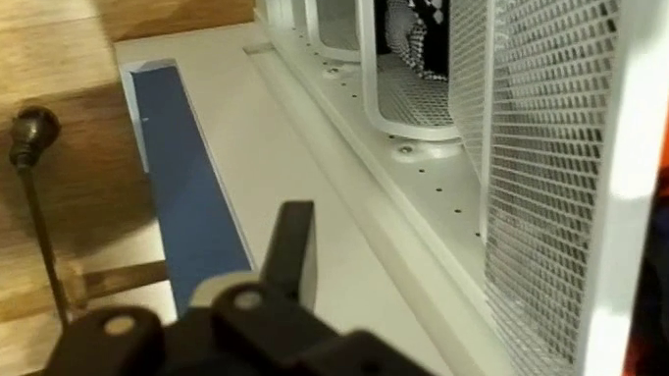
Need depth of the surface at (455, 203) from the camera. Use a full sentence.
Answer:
The distance from the camera to the surface at (455, 203) comes out to 47.9 cm.
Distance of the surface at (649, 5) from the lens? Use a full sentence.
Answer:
The camera sees the surface at (649, 5) at a depth of 20.1 cm.
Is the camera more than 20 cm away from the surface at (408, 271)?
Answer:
yes
